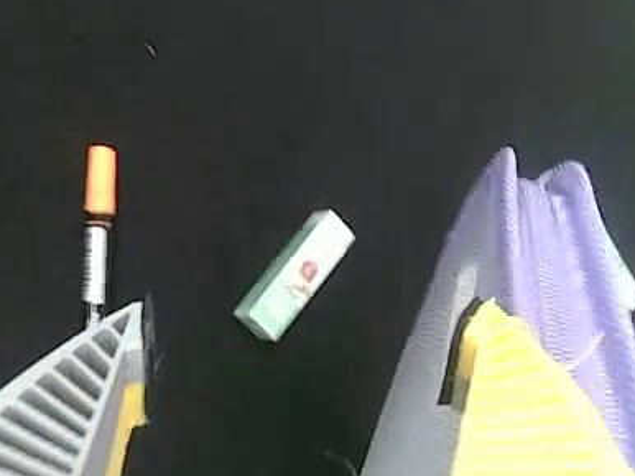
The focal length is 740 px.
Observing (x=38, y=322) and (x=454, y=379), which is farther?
(x=38, y=322)

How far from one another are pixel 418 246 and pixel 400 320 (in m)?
0.04

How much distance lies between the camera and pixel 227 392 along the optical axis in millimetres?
319

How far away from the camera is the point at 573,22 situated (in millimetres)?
453

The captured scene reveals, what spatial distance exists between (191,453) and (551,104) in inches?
10.96

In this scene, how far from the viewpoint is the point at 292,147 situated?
34.8 centimetres

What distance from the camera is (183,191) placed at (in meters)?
0.32

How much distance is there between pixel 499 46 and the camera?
420 mm

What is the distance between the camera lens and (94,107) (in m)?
0.30

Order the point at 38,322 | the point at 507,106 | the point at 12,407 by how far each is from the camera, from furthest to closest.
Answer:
the point at 507,106 > the point at 38,322 > the point at 12,407

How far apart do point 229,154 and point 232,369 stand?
0.10 metres

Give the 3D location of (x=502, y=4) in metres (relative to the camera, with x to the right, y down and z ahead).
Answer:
(0.104, -0.132, 0.426)

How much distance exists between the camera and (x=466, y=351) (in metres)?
0.12

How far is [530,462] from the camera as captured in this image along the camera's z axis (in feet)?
0.31

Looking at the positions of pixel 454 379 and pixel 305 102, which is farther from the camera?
pixel 305 102

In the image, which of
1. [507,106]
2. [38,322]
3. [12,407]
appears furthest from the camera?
[507,106]

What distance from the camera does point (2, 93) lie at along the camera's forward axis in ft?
0.93

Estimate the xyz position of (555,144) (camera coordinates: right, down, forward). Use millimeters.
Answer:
(133, -53, 431)

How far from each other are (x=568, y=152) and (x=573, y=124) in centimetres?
1.9

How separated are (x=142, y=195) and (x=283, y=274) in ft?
0.23

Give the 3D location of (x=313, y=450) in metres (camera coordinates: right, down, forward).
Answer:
(-0.002, 0.093, 0.333)

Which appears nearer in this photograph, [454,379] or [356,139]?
[454,379]

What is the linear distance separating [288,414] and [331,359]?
0.03 metres
